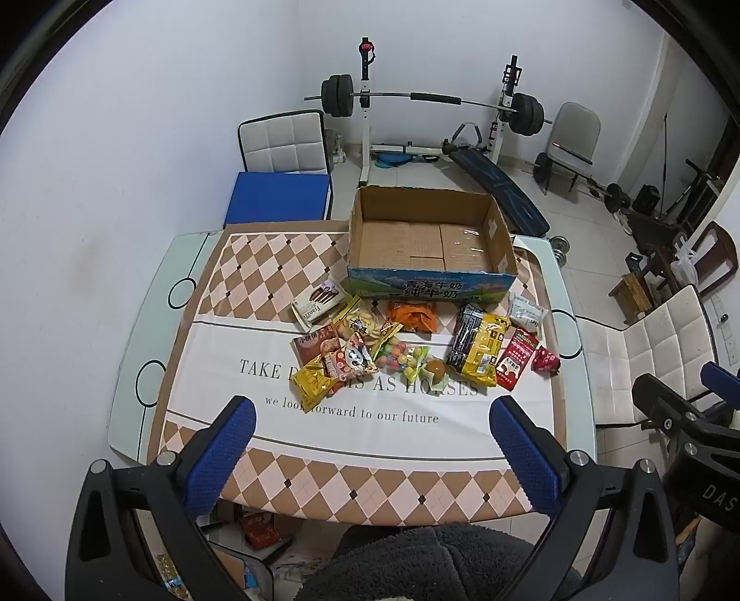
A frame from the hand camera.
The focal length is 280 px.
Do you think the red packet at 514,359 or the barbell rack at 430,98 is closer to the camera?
The red packet is closer.
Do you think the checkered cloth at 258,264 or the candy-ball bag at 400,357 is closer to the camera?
The candy-ball bag is closer.
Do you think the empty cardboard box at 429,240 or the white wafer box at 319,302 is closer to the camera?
The white wafer box is closer.
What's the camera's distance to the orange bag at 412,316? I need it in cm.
I'd estimate 56.3 cm.
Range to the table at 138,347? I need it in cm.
Somewhere near 56.6 cm.
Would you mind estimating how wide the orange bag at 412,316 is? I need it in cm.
roughly 5.7 cm
